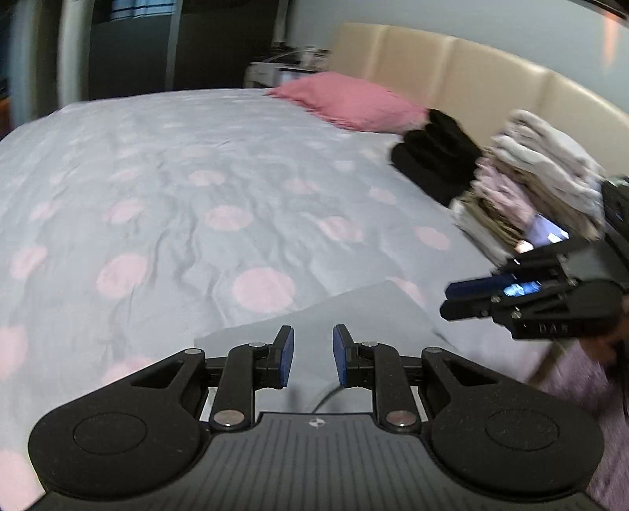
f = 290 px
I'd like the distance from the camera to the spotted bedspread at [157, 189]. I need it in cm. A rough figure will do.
About 46 cm
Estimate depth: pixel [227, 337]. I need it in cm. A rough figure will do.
About 26 cm
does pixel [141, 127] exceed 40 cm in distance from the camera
Yes
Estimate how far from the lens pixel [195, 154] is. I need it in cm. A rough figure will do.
About 60 cm
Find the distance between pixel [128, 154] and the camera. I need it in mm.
About 569 mm
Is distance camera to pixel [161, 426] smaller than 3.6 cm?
No
